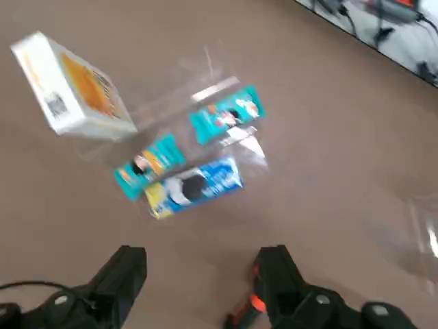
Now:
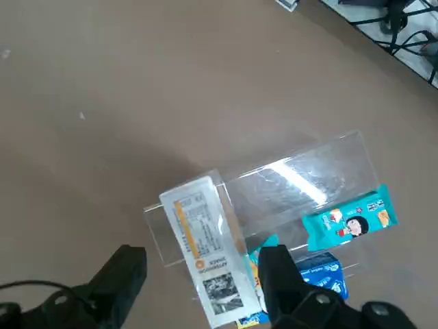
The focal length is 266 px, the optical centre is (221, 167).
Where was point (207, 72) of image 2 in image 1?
[125, 20]
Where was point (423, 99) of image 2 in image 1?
[308, 25]
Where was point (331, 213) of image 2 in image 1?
[209, 108]
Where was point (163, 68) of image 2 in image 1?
[89, 20]
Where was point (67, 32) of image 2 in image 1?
out of view
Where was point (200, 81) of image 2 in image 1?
[120, 28]
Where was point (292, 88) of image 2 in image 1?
[196, 27]
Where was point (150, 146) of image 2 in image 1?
hidden
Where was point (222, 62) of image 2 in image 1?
[136, 11]
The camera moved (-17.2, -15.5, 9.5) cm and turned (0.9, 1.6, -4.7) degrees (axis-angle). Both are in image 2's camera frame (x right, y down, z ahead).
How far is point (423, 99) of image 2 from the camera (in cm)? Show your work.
In image 1: (308, 25)
Lens distortion: small
Corrected for the turn = (308, 25) rotated by (-0.9, -1.6, 4.7) degrees = (310, 39)
Parallax in x = 310 - 423 = -113 px
Pixels from centre = 310 - 221 = 89 px
Depth = (focal length * move right - pixels from centre * move ahead) / parallax = (266 * (-17.2) - 89 * 9.5) / (-113) = (-4575.2 - 845.5) / (-113) = -5420.7 / (-113) = 48.0 cm
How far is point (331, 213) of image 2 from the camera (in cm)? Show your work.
In image 1: (209, 108)
Lens distortion: small
Corrected for the turn = (209, 108) rotated by (-0.9, -1.6, 4.7) degrees = (206, 111)
Parallax in x = 206 - 331 = -125 px
Pixels from centre = 206 - 221 = -15 px
Depth = (focal length * move right - pixels from centre * move ahead) / parallax = (266 * (-17.2) - (-15) * 9.5) / (-125) = (-4575.2 - (-142.5)) / (-125) = -4432.7 / (-125) = 35.5 cm
